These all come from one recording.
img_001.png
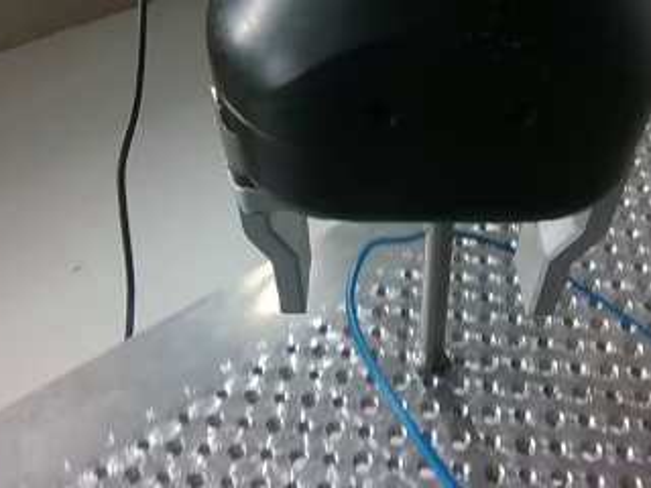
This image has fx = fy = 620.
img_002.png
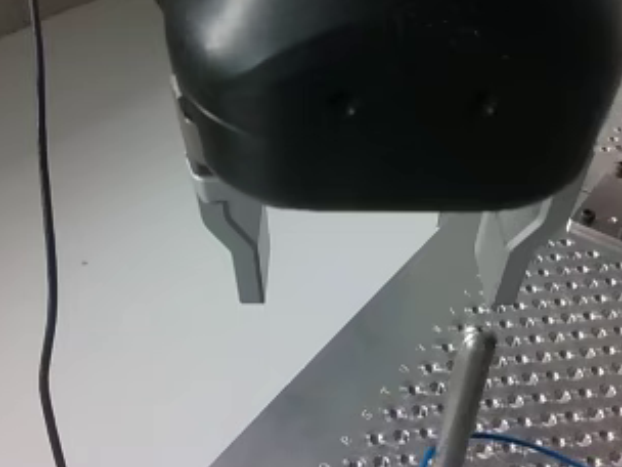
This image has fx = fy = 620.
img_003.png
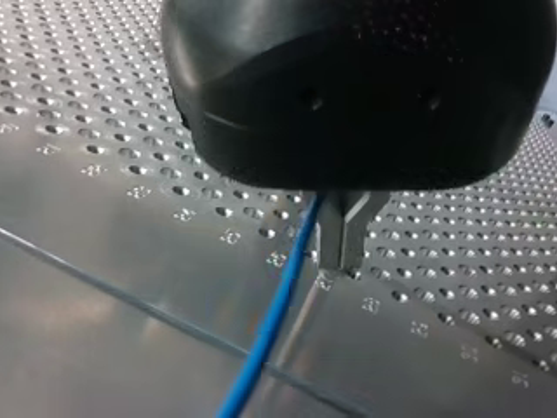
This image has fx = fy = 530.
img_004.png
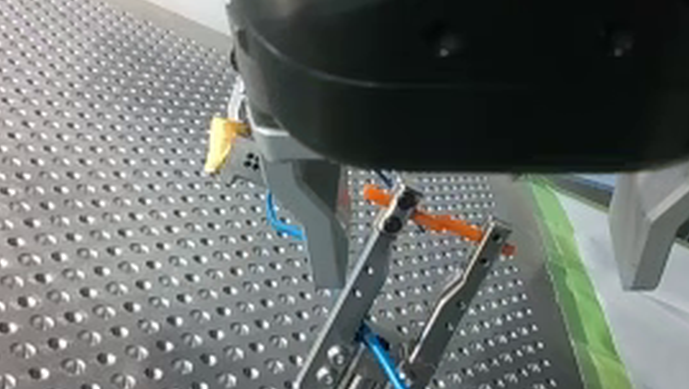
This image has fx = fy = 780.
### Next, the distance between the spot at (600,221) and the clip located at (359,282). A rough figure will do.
It comes to 67cm.

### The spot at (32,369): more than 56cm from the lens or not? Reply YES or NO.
NO

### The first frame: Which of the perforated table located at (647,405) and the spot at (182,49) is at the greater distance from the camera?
The spot at (182,49) sits farther back.

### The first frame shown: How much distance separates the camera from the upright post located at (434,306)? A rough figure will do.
About 27cm from the camera.

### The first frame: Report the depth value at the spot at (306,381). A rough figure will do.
30cm or so.

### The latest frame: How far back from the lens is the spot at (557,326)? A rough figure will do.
It's roughly 53cm from the lens.

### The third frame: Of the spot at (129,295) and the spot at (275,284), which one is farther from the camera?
The spot at (275,284) is further away.

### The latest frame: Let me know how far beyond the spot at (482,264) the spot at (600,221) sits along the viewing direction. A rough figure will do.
That's about 62cm.

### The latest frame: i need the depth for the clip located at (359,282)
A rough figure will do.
Somewhere near 19cm.

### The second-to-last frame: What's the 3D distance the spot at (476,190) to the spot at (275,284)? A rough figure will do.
Somewhere around 22cm.

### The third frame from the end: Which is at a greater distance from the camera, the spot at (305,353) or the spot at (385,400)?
The spot at (305,353) is deeper.

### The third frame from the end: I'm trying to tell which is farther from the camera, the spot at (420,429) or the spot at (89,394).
Farther: the spot at (89,394)

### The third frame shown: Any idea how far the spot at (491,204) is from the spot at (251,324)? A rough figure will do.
About 24cm, straight-line.

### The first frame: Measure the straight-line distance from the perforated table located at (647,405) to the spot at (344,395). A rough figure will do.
Approximately 14cm.

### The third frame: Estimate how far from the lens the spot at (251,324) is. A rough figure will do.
Its depth is about 17cm.

